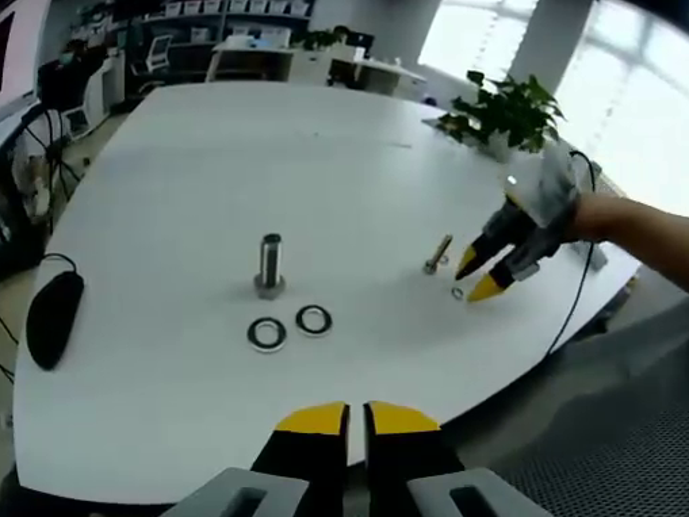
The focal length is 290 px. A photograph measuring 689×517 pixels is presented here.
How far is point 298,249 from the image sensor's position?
1.125 ft

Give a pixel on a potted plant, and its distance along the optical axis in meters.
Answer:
(504, 115), 0.829 meters

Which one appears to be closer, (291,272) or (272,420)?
(272,420)

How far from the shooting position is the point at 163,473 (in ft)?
0.462

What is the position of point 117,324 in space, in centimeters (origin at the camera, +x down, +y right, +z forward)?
(6.1, -22.8, 21.4)

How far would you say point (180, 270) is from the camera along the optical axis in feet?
0.918

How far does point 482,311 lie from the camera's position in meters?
0.341

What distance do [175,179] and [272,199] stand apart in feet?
0.573

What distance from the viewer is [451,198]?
1.804ft

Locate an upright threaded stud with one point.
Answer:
(270,264)

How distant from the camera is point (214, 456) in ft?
0.543

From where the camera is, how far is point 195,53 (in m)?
3.125

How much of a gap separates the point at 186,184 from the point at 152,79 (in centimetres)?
452.3

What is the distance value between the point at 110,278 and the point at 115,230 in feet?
0.281

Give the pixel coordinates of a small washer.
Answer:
(458, 293)

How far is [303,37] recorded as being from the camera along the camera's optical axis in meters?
3.011

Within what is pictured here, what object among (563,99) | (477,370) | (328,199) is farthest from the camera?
(563,99)

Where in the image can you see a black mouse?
(53, 314)

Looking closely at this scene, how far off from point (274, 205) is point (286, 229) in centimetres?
5.5

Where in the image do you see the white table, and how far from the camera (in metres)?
(172, 190), 0.371 metres

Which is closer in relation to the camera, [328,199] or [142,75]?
[328,199]

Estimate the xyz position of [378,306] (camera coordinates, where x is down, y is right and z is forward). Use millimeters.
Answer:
(52, 37, 309)
